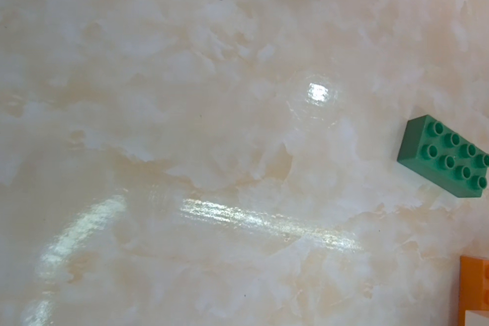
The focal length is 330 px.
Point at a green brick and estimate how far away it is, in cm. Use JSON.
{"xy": [437, 154], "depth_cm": 22.3}
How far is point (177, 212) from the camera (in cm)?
17.8
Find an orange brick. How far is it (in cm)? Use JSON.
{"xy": [486, 277], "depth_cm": 23.4}
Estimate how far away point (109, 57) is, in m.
0.17
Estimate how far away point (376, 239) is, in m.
0.22
